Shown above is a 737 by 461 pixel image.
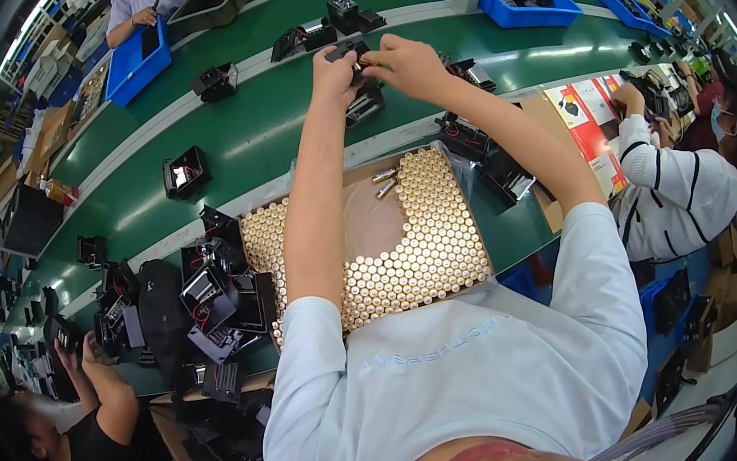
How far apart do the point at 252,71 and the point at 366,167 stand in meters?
0.430

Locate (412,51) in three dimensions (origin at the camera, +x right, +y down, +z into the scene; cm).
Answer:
(6.1, -24.8, 32.3)

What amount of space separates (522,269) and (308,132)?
96.3 centimetres

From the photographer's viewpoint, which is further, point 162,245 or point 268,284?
point 162,245

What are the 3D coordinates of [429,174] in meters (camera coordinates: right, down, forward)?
(0.103, -0.093, 0.452)

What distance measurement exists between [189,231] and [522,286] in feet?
3.766

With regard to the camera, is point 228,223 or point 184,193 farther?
point 184,193

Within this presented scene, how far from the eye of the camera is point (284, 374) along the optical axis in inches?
10.15

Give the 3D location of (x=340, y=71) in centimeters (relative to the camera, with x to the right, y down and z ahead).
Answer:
(-4.3, -23.9, 36.7)

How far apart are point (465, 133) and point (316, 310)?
39.1 cm

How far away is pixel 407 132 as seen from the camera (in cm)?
52.2

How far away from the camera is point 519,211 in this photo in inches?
19.18

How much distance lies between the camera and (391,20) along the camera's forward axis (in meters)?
0.587

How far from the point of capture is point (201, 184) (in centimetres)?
51.6

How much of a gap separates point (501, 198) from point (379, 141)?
10.32 inches

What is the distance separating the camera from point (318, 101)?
364mm

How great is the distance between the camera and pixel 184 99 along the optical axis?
539 mm

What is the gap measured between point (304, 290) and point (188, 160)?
0.448m

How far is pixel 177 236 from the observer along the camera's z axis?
51.0 centimetres

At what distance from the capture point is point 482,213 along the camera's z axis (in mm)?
497
